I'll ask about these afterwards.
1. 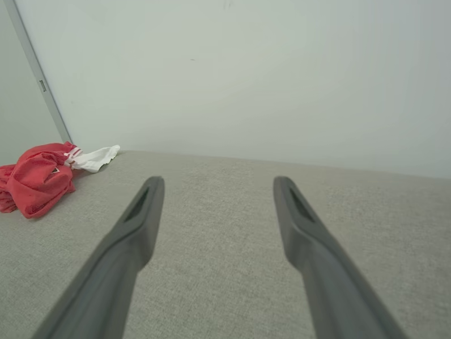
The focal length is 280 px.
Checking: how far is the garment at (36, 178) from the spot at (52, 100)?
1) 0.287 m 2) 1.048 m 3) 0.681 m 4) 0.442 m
3
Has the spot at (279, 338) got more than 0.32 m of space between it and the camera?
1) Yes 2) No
2
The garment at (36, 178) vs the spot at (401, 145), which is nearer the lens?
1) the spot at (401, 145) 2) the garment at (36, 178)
2
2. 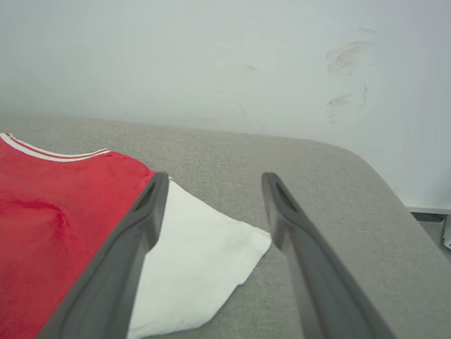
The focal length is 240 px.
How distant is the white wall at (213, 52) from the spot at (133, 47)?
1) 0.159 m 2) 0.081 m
1
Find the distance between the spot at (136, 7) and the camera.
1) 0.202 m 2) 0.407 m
2
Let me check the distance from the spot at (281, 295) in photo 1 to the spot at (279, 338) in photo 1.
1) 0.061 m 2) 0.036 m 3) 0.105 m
2
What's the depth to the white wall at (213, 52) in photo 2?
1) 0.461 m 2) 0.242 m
1
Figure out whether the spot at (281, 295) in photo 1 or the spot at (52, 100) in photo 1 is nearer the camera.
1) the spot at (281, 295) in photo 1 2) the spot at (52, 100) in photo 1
1
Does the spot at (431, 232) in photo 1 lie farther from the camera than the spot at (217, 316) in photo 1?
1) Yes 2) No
1
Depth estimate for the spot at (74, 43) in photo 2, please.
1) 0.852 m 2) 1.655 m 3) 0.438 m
3
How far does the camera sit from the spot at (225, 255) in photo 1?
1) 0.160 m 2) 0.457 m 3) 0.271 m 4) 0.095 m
3
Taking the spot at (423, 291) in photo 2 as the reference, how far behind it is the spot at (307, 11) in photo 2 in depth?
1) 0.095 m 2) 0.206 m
2
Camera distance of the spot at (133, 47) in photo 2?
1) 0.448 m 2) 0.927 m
1
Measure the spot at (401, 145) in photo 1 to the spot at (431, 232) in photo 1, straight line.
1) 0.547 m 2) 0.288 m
2
